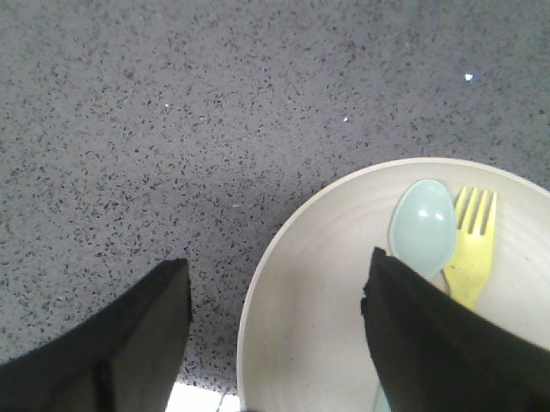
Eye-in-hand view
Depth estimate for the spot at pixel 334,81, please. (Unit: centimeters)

Roughly 27.2 cm from the viewpoint.

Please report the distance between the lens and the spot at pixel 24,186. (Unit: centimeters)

Approximately 25.2 cm.

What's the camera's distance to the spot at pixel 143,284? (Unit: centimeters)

Maybe 9.8 cm.

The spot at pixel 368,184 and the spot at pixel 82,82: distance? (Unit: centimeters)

roughly 19.3 cm

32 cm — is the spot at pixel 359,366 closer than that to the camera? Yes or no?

yes

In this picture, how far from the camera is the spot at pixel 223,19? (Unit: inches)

Close to 11.4 in.

